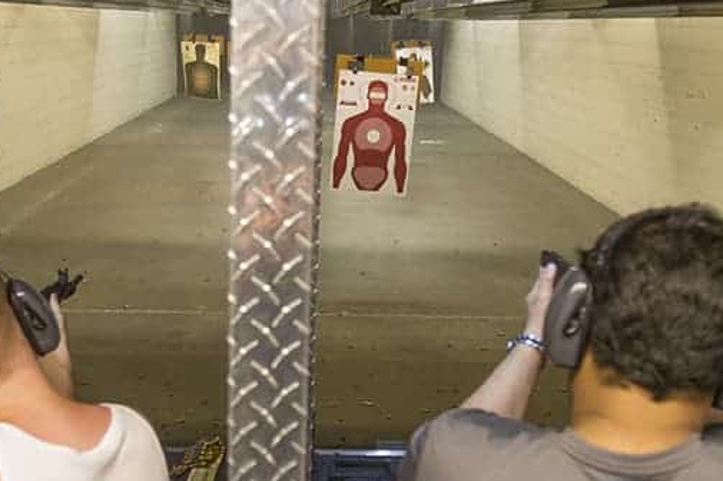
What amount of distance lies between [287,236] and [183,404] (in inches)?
119

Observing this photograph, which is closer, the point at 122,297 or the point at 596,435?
the point at 596,435

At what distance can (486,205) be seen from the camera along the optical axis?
7841 mm

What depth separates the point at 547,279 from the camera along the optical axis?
1281 mm

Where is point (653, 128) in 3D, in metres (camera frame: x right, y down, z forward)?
(2.55, -0.98, 7.40)

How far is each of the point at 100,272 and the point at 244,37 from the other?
15.8 feet

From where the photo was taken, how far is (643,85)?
7682mm

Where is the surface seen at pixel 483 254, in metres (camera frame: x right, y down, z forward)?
(0.91, 0.10, 6.20)

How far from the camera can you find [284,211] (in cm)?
98

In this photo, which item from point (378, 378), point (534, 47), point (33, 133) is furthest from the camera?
point (534, 47)

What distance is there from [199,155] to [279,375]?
9165mm

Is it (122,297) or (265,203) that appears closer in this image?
(265,203)

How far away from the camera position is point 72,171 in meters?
8.82

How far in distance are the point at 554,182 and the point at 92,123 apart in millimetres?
5997

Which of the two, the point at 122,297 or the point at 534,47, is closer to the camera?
the point at 122,297

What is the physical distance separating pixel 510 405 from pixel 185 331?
3580mm

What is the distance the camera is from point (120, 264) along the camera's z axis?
5.63m

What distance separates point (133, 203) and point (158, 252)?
5.30 ft

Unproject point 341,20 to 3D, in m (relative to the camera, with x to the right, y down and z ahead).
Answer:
(-0.45, -4.77, 18.20)

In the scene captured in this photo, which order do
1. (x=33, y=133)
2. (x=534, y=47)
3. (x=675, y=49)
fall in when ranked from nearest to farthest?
(x=675, y=49), (x=33, y=133), (x=534, y=47)

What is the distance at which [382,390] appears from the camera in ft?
13.3

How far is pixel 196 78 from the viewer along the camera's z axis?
8203 millimetres

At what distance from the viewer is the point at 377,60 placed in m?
3.69
